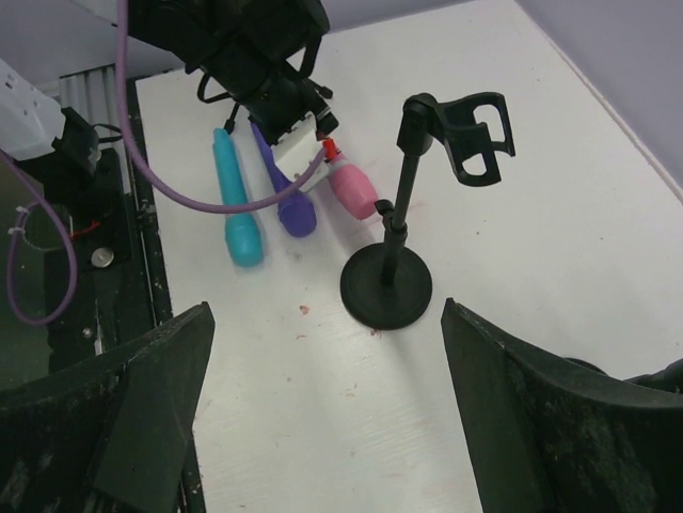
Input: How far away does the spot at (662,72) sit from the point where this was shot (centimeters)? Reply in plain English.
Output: The camera is separated from the spot at (662,72) by 57.8 cm.
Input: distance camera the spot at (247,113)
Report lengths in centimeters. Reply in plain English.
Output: Looking through the camera, the spot at (247,113) is about 66.6 cm away.
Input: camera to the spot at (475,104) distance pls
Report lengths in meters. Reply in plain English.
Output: Seen from the camera, the spot at (475,104) lies at a depth of 0.258 m.
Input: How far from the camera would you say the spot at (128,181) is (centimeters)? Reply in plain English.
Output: Along the camera's viewing axis, the spot at (128,181) is 61.6 cm out.
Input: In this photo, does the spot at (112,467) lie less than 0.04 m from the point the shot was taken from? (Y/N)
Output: N
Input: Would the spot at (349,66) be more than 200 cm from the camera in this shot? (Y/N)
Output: N
